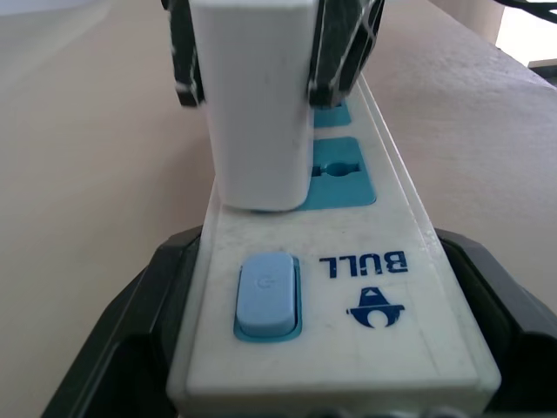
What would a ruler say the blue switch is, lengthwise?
17 mm.
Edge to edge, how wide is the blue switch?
11 mm.
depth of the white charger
68 mm.
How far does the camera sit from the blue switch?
65 mm.
